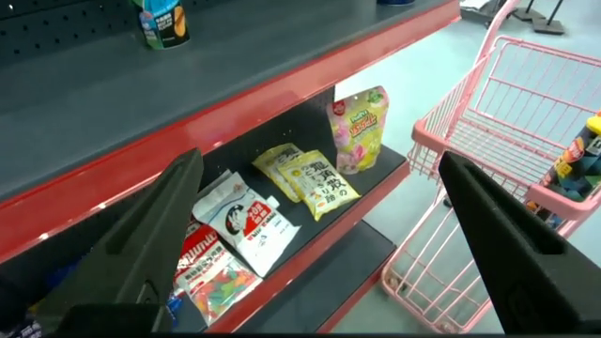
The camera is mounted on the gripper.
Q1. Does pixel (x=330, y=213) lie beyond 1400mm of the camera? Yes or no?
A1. No.

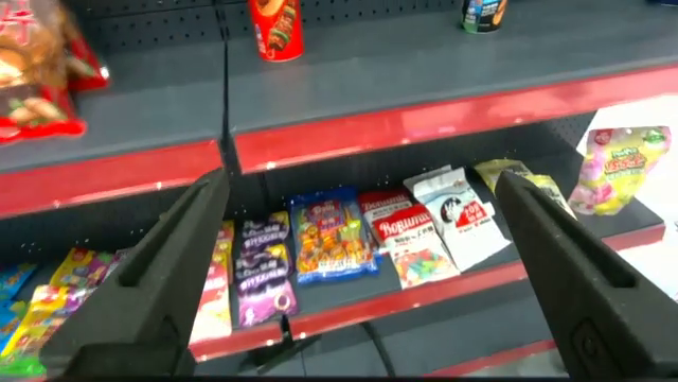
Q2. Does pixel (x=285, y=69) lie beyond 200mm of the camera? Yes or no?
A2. Yes.

